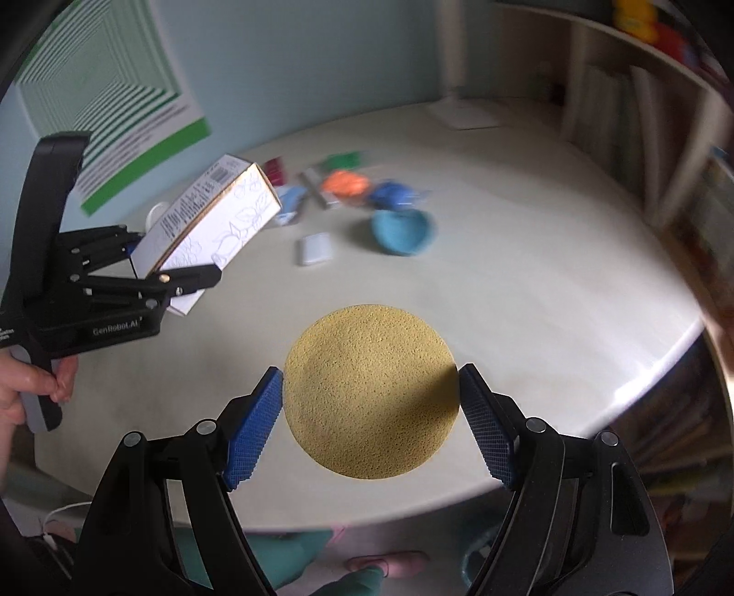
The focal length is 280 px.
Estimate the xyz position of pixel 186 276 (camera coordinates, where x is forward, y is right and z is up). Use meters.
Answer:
(0.140, -0.108, 0.013)

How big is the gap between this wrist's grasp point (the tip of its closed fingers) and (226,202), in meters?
0.132

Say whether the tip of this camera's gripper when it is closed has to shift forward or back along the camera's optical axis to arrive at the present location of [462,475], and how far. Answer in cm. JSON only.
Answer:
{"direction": "forward", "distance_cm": 4.8}

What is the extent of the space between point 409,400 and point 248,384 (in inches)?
7.77

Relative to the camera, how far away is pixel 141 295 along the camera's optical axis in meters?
0.117

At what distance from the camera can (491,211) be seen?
31.2cm

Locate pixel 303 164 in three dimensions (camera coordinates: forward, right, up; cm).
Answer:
(43.6, -11.6, 23.1)

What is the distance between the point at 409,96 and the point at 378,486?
0.703m

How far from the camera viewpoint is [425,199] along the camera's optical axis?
0.337 m

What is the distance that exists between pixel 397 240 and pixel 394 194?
0.229 ft

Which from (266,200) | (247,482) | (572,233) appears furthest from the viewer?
(572,233)

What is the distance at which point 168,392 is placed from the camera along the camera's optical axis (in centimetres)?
24.9

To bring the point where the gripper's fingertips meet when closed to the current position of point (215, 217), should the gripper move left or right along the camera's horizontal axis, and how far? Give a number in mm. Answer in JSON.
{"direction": "left", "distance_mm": 96}

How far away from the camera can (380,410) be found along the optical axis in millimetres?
103

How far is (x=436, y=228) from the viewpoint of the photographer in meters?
0.309

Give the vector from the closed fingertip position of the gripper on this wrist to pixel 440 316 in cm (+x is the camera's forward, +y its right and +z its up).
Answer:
(12.3, 6.3, 2.0)

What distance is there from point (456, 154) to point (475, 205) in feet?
0.423

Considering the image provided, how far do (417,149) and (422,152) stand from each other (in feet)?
0.043

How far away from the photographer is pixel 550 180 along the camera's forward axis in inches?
13.02

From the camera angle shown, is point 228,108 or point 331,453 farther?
point 228,108

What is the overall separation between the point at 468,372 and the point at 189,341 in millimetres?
309

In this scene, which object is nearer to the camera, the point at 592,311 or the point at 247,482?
the point at 247,482

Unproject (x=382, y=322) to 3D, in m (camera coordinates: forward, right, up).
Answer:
(0.115, 0.005, -0.010)

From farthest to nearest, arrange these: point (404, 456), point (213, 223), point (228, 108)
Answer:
point (228, 108) > point (213, 223) > point (404, 456)

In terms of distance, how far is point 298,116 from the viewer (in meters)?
0.510

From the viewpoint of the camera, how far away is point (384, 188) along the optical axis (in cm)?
33.0

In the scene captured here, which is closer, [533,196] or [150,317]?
[150,317]
